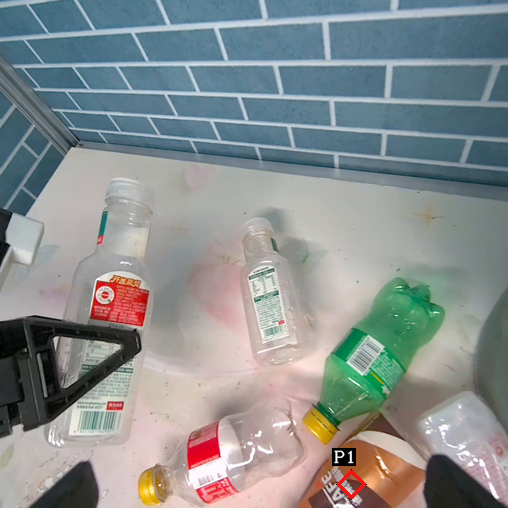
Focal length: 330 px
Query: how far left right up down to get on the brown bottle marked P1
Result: right: 75 millimeters and down: 158 millimeters
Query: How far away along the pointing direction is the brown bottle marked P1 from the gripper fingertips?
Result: ~103 millimeters
